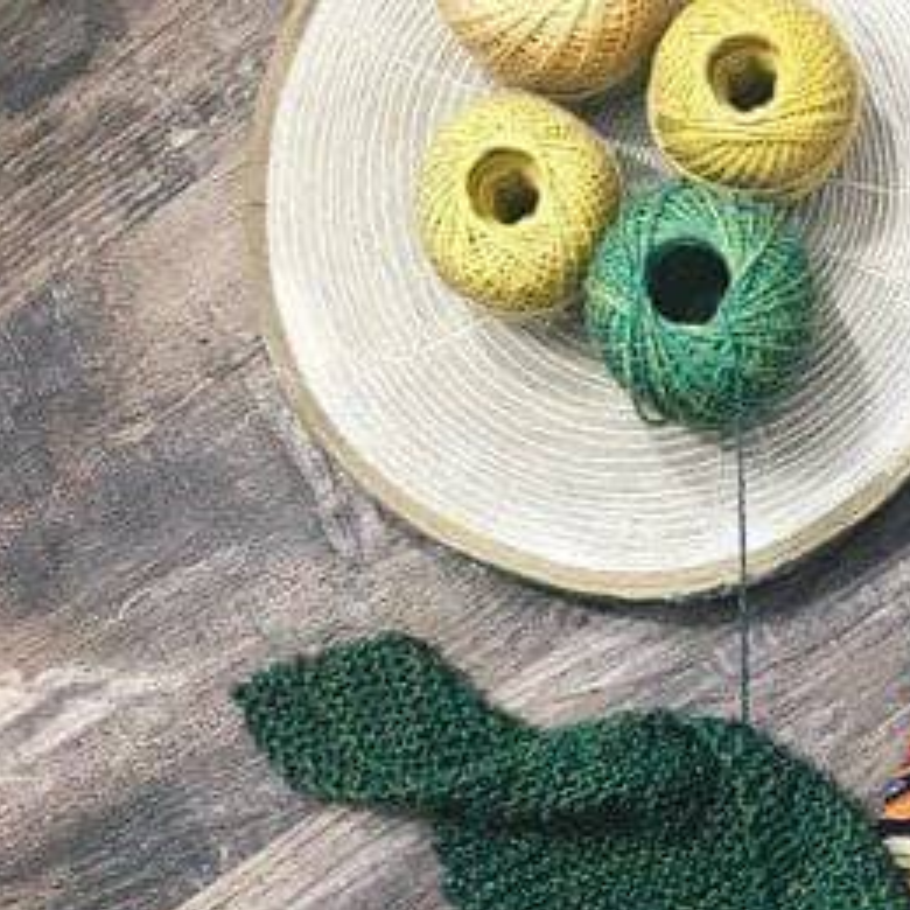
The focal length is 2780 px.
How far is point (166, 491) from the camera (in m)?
0.915
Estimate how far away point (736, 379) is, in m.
0.844
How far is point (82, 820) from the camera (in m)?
0.918
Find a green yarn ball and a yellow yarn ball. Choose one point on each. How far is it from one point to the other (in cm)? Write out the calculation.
Green yarn ball: at (701, 306), depth ≈ 87.5 cm
Yellow yarn ball: at (516, 201), depth ≈ 86.0 cm
Difference in the image plane ≈ 6.4 cm
Depth difference = 87.5 − 86.0 = 1.5 cm
Distance = √(difference in the image plane² + depth difference²) = √(6.4² + 1.5²) = 6.6 cm
